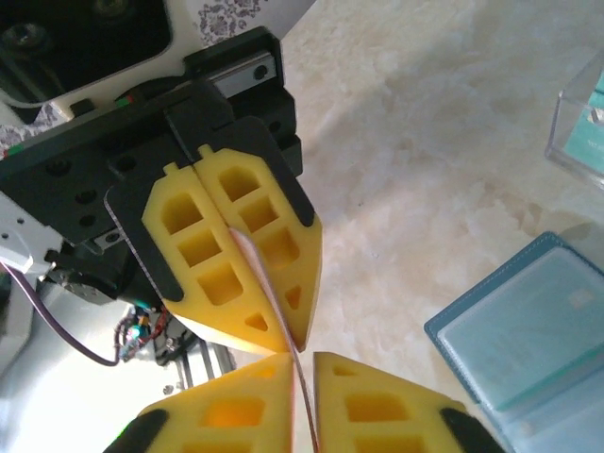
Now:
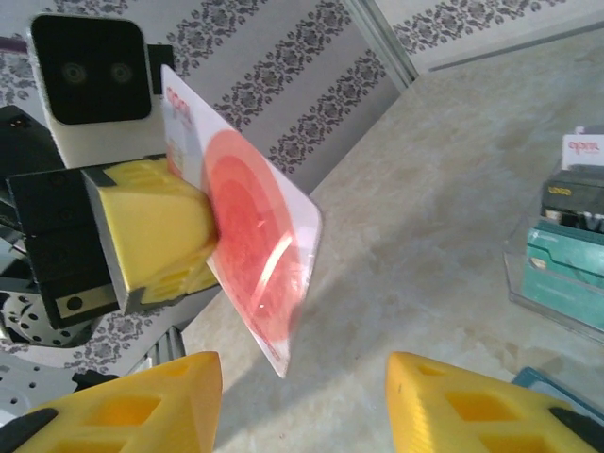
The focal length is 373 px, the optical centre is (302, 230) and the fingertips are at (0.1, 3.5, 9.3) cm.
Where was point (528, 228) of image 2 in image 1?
[601, 71]
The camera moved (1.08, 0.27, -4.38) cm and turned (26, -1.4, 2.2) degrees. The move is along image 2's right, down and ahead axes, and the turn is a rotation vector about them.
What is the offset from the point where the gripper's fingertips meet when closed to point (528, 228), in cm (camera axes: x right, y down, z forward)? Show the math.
In image 1: (601, 71)
Lens distortion: small
Without the rotation = (601, 71) rotated by (-26, 1.4, -2.2) degrees = (587, 237)
Disparity in x = 587 - 528 = 59 px
Pixels from centre = 587 - 302 = 285 px
Depth = (focal length · move right - pixels from centre · move ahead) / disparity = (373 · 1.08 - 285 · (-4.38)) / 59 = (402.84 - (-1248.3)) / 59 = 1651.14 / 59 = 28.0 cm
Right of the camera ≈ 17.2 cm
Down from the camera ≈ -0.1 cm
From the fingertips = (right, down, depth) - fingertips = (17.2, -0.1, 28.0) - (0.1, 3.5, 9.3) = (17.1, -3.6, 18.7) cm
Between the fingers? no
